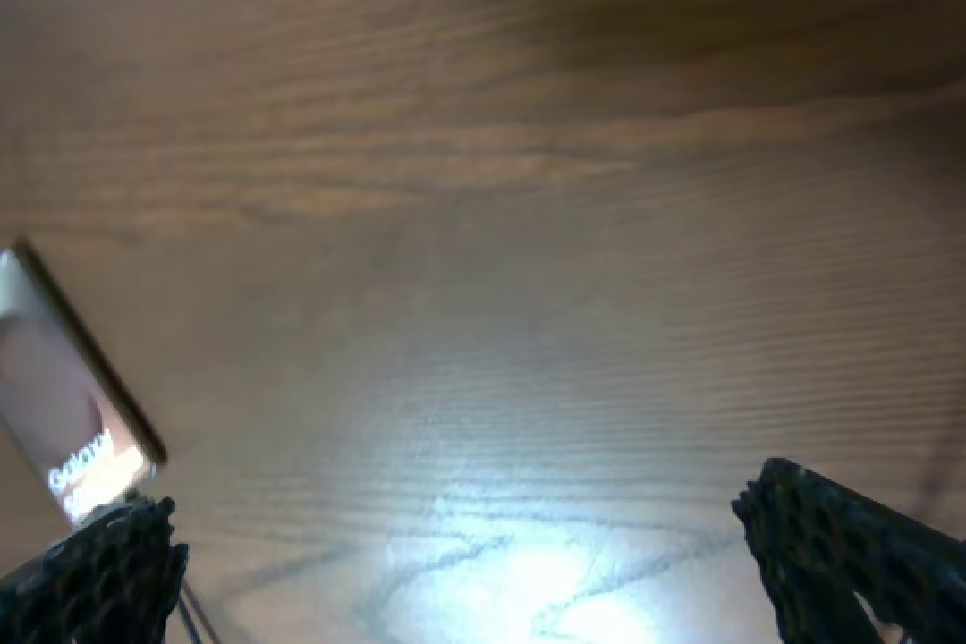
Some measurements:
Test item: indicate whether the phone is located left or right of the gripper.
(A) left
(B) right
-> (A) left
Along the gripper's pointing direction, would the phone lie beyond a 30 centimetres advance?
(A) No
(B) Yes
-> (A) No
